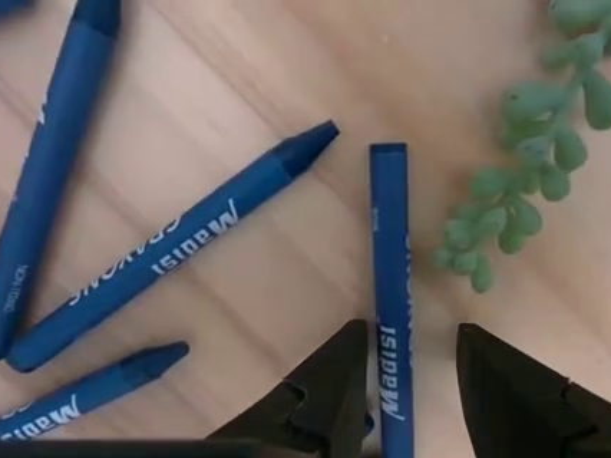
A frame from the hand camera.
For a narrow frame that holds only half the photo, left or right, which half should go in so the blue crayon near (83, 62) is included?
Answer:
Left.
Which side of the image centre is crowded by the blue crayon, right or left?
Answer:
Left.
